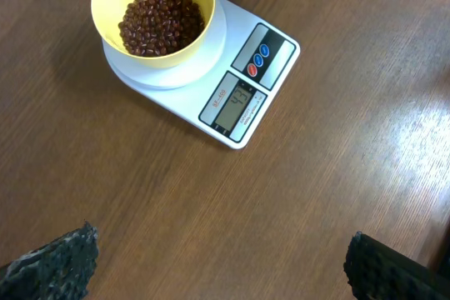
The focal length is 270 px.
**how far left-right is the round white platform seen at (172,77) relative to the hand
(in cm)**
left by 5.9 cm

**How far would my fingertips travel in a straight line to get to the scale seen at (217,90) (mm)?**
around 240 mm

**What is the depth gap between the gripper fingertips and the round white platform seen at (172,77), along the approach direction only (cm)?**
around 23.3 cm

